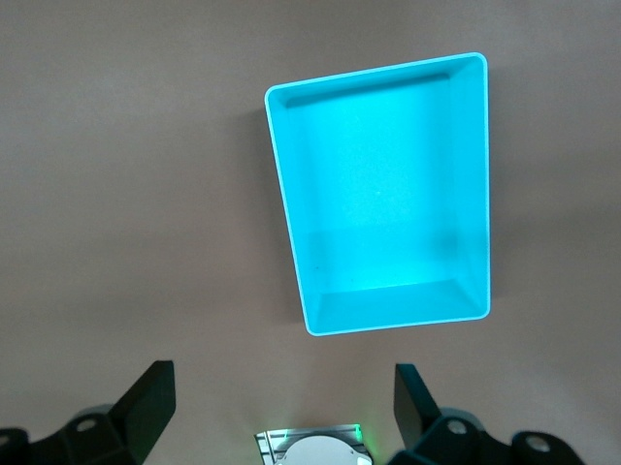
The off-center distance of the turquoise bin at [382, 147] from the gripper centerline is 0.11 m to the right.
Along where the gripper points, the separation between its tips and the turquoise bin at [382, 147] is 0.37 m.
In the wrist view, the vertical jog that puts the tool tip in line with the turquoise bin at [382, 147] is 0.14 m up.
